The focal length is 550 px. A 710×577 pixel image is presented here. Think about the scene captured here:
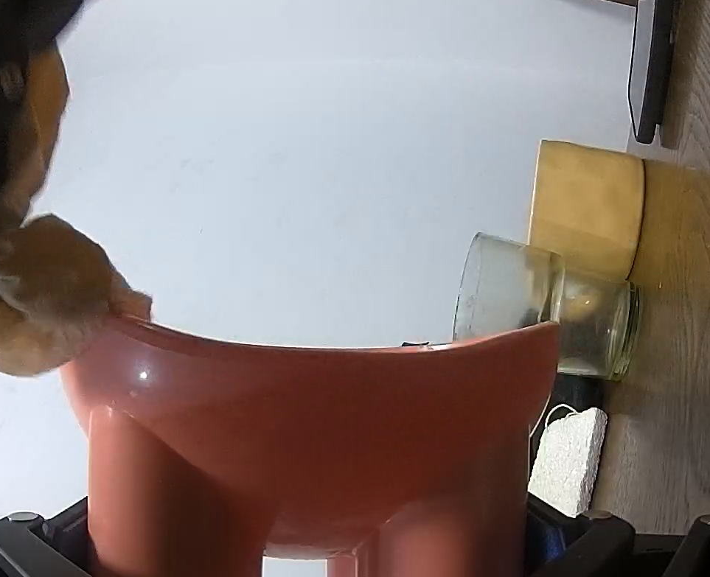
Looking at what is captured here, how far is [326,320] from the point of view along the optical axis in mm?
876

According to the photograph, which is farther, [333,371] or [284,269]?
[284,269]

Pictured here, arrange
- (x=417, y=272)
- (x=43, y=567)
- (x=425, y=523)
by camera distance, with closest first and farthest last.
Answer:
1. (x=43, y=567)
2. (x=425, y=523)
3. (x=417, y=272)

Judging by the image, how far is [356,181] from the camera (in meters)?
1.035

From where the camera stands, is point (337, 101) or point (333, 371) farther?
point (337, 101)

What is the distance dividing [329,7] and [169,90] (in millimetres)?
477

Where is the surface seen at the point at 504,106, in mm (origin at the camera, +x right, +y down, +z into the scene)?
(312, -382, 1084)

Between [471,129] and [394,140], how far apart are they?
0.156 meters

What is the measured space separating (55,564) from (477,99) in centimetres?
116.9

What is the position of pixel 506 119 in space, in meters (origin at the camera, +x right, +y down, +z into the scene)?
(0.306, -0.346, 1.062)

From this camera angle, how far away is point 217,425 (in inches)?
3.55

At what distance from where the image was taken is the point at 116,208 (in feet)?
3.746

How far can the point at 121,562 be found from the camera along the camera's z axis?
0.086 meters

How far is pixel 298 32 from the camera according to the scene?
128.8cm

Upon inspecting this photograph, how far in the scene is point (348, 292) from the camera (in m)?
0.898

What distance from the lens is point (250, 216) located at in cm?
103.5

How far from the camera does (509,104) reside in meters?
1.087

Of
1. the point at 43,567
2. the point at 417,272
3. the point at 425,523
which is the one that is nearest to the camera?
the point at 43,567

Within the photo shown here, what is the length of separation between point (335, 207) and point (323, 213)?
0.084ft

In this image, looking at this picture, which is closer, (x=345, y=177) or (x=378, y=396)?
(x=378, y=396)

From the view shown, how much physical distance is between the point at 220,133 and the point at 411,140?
436 mm

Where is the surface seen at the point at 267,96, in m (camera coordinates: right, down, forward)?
(-0.199, -0.456, 1.245)

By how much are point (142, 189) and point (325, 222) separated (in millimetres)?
460
